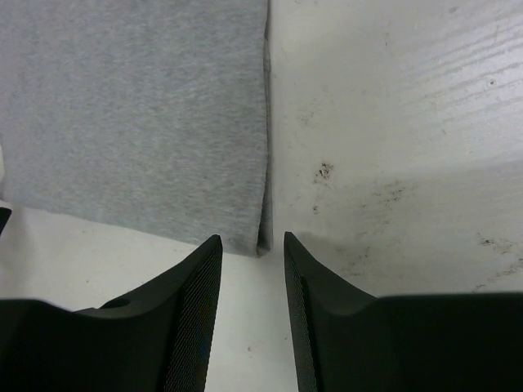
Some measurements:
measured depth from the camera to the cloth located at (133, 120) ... 22 centimeters
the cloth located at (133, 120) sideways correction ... left by 8 centimeters
